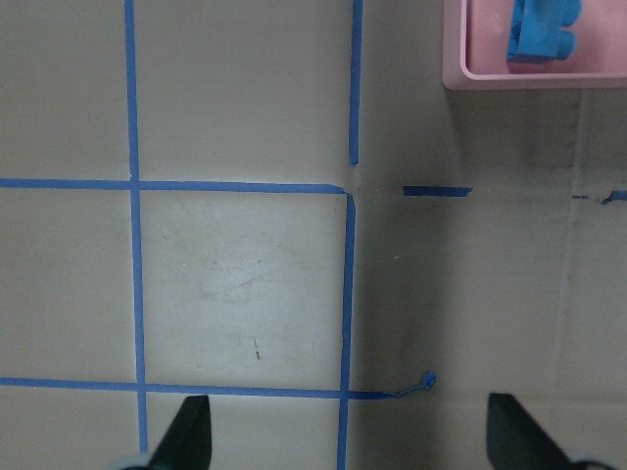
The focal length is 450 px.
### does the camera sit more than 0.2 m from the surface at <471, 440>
Yes

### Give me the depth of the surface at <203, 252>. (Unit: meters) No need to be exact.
0.51

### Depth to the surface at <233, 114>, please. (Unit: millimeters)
490

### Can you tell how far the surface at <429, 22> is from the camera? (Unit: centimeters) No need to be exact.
47

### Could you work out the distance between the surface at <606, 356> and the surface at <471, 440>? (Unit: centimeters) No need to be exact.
18

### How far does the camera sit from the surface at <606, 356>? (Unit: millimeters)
514

